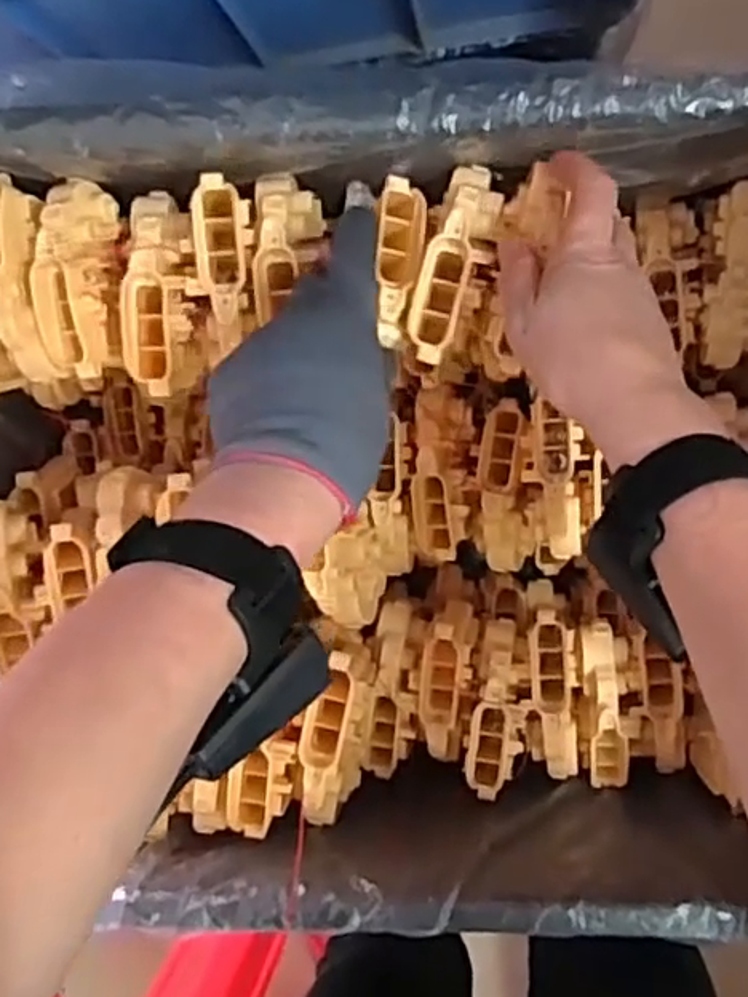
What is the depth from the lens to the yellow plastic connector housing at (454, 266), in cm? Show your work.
Edge pixels: (487, 168), (428, 365)
Actual size parallel to the image plane ≈ 10.4 cm
Size in pixels = √((487 - 428)² + (365 - 168)²) = 206 px
Focal length ≈ 920 px
Depth = focal length · actual size / size in pixels = 920 · 10.4 / 206 = 46.4 cm
